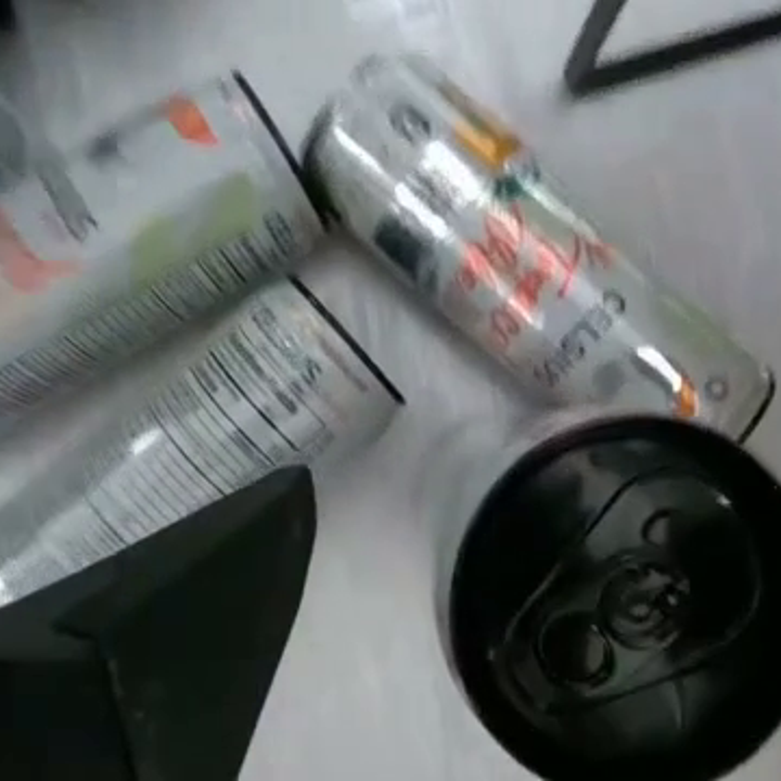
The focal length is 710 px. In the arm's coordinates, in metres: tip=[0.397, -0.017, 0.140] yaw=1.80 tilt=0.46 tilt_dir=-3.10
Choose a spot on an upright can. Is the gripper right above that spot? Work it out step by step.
Upright can: pixel (630, 584)
Where the gripper would land: (563, 506)
Error right in the image ≈ 0.009 m
Error up in the image ≈ -0.011 m
Image right, in the arm's axes = (cos(yaw), sin(yaw)) = (cos(1.80), sin(1.80)) = (-0.227, 0.974)
Image up, in the arm's axes = (-sin(yaw), cos(yaw)) = (-0.974, -0.227)
Move = error right · image right + error up · image up = 0.009 · (-0.227, 0.974) + (-0.011) · (-0.974, -0.227) = (0.009, 0.011) m
Goal = tip + move = (0.397, -0.017) + (0.009, 0.011) = (0.406, -0.006) m
Length of the move = √(0.009² + 0.011²) = 0.014 m
Lined up (within 0.02 m)? 0.014 < 0.02, so yes
